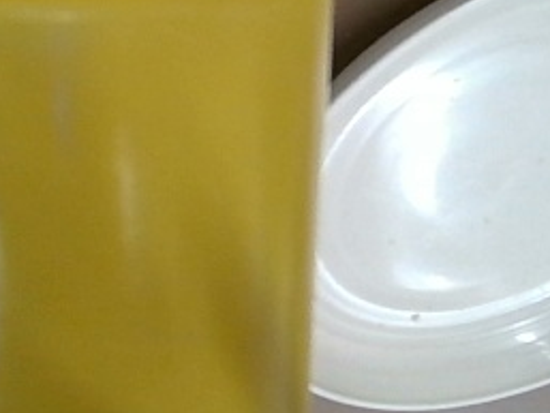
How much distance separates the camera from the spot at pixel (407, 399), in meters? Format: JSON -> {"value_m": 0.339}
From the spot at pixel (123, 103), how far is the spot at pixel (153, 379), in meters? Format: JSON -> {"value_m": 0.024}
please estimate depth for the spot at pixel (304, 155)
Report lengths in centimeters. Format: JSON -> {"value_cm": 18.3}
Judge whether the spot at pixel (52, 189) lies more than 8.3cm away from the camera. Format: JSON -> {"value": false}
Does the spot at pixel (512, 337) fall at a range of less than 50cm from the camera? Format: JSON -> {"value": true}
